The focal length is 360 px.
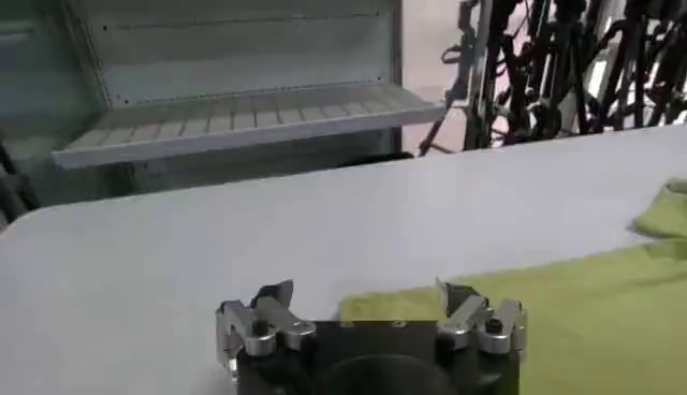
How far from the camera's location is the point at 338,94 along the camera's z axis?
106.3 cm

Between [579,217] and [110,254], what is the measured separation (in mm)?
435

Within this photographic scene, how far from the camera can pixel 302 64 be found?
112.5 centimetres

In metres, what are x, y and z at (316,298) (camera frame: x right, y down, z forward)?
(-0.021, 0.070, 0.256)

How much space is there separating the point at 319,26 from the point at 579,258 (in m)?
1.033

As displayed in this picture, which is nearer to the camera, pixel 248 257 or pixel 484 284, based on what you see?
pixel 484 284

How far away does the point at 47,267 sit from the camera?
0.299 m

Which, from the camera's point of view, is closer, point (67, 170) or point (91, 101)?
point (67, 170)

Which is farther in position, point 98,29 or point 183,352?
point 98,29

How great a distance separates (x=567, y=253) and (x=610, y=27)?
4.391 feet

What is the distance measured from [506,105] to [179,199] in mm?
1000

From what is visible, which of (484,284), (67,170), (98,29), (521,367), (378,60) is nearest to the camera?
(521,367)

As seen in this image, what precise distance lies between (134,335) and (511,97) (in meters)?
1.078

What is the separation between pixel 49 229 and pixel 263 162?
2.825 ft

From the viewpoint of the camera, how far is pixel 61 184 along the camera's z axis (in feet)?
2.480

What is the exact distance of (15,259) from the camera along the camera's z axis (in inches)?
12.28

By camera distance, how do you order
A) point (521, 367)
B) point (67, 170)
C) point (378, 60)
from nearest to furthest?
point (521, 367) < point (67, 170) < point (378, 60)

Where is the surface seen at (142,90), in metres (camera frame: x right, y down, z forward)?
(-0.595, -0.327, 1.035)

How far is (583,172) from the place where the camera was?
424 millimetres

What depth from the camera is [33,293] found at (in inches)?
10.71

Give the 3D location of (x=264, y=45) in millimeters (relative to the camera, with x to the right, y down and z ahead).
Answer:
(-243, -474, 1071)

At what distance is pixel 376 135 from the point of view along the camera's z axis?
1.272 metres

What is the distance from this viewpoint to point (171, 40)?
3.287 feet
